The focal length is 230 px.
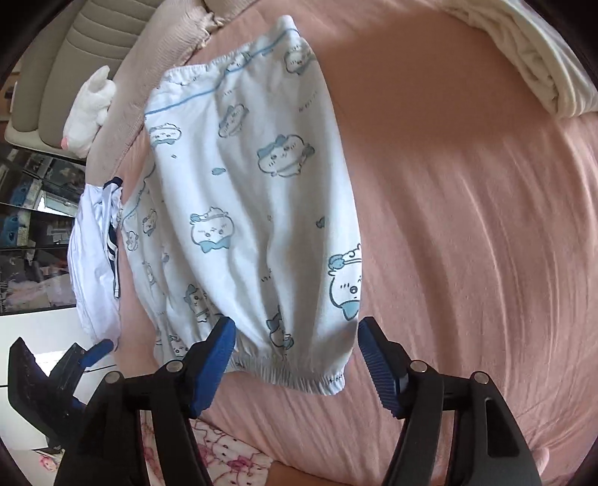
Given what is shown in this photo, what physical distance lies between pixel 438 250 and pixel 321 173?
0.290 feet

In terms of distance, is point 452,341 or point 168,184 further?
point 168,184

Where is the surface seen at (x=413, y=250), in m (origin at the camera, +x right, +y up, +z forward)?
(0.071, 0.005, 0.130)

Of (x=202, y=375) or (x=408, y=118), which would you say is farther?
(x=408, y=118)

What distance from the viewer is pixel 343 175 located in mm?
138

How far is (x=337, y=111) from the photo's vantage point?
0.487ft

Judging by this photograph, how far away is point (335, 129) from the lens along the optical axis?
0.452 ft

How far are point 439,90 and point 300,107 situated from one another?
10.8 centimetres

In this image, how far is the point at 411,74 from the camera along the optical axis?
116mm

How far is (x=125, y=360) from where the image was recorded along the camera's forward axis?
42.0 cm

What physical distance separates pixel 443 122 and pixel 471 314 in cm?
12.6

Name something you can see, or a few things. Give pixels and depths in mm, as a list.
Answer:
- printed shorts [254,209]: 171 mm

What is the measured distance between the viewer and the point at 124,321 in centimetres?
38.1

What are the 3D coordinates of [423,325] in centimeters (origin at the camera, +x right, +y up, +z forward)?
(7.9, -4.2, 12.8)

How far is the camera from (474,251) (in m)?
0.110

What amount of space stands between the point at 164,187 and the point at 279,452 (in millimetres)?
303

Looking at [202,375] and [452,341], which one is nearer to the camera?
[202,375]

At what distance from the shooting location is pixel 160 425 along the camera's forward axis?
4.2cm
